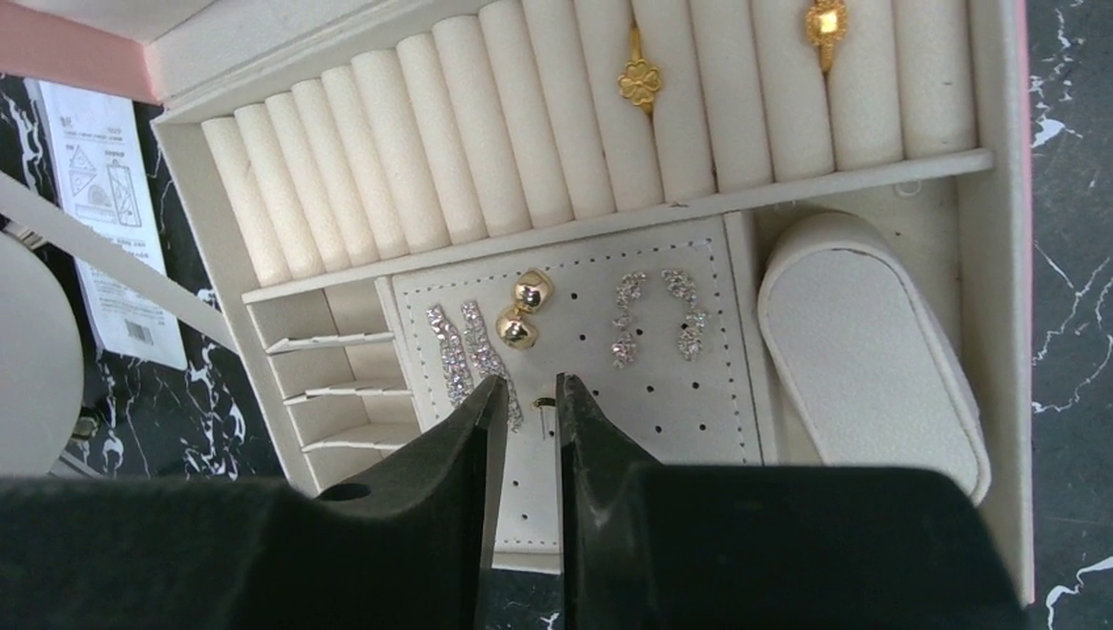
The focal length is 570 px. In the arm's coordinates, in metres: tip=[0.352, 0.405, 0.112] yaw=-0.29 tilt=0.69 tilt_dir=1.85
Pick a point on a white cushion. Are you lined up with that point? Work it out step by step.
White cushion: at (866, 341)
Where the gripper would land if lowered vertically: (552, 366)
Offset right in the picture ≈ 0.077 m
Offset up in the picture ≈ 0.021 m
Picture right, in the arm's axes = (cos(yaw), sin(yaw)) = (cos(-0.29), sin(-0.29)) = (0.958, -0.286)
Picture up, in the arm's axes = (-sin(yaw), cos(yaw)) = (0.286, 0.958)
Move = offset right * picture right + offset up * picture up = 0.077 * (0.958, -0.286) + 0.021 * (0.286, 0.958) = (0.080, -0.002) m
Goal = tip + move = (0.352, 0.405) + (0.080, -0.002) = (0.432, 0.403) m
Distance to move = sqrt(0.080^2 + (-0.002)^2) = 0.080 m
Lined up (within 0.02 m)? 0.080 >= 0.02, so no
